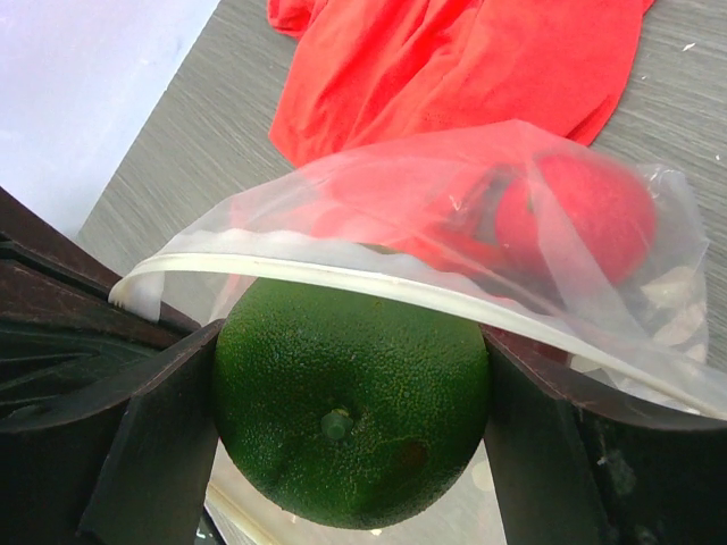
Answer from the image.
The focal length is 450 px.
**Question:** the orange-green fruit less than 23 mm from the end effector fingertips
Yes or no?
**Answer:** No

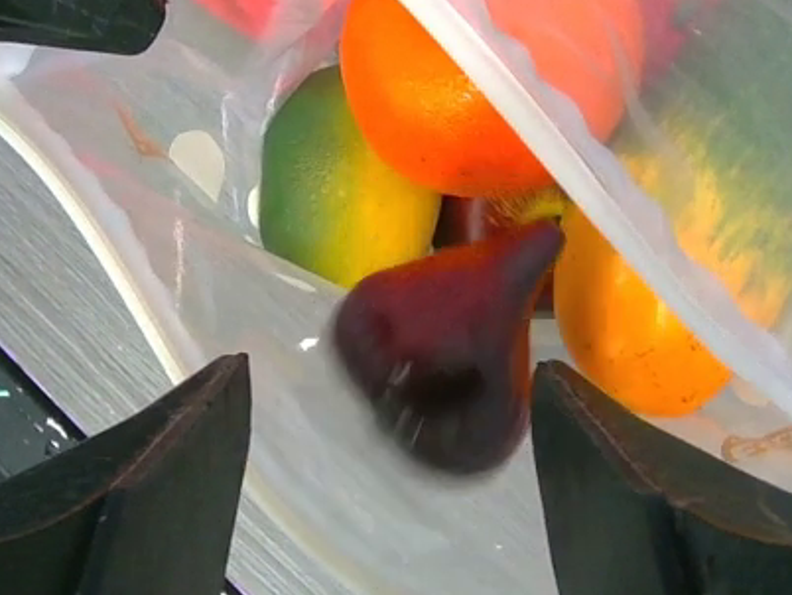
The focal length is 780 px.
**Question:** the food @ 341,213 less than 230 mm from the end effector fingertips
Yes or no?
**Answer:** Yes

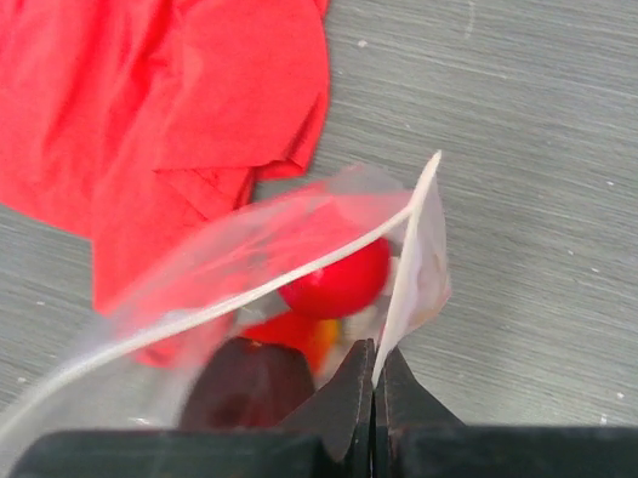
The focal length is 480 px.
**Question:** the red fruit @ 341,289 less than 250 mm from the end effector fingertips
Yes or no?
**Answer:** Yes

